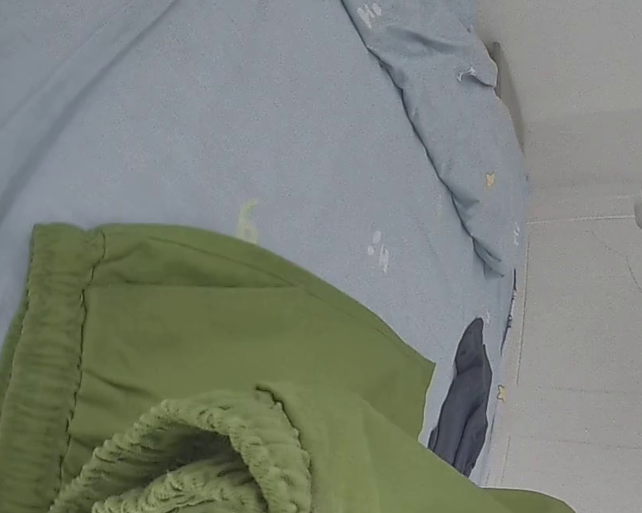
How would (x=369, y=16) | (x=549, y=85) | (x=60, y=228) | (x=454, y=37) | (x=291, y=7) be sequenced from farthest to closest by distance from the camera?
(x=549, y=85), (x=454, y=37), (x=369, y=16), (x=291, y=7), (x=60, y=228)

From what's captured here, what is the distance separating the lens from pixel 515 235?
0.858 metres

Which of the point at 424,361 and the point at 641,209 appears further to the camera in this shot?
the point at 641,209

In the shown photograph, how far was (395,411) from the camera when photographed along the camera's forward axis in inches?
16.61

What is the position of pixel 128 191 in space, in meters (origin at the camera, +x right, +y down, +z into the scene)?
(-0.102, -0.037, 0.207)

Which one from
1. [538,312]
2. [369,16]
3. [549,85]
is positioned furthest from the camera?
[549,85]

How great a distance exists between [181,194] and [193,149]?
0.103 ft

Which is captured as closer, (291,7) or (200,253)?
(200,253)

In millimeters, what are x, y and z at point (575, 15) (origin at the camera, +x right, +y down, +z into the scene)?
(887, -854, 1217)

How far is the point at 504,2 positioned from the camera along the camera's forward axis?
4.179 ft

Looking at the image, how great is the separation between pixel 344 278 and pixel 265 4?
0.818ft

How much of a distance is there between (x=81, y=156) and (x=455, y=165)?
0.567 meters

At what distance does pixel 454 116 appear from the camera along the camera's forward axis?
1.934 ft

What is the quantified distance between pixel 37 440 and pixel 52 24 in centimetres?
20.3

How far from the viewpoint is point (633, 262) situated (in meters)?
1.007

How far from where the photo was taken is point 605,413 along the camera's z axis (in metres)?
0.833

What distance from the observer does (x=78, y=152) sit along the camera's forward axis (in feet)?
0.603

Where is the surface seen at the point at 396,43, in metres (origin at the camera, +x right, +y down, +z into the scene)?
(0.095, -0.263, 0.482)

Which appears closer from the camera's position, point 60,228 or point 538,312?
point 60,228

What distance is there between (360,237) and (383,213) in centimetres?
6.4

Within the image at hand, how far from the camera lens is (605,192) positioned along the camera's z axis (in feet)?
3.873

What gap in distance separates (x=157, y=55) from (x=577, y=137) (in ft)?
5.501

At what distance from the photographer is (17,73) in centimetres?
15.7
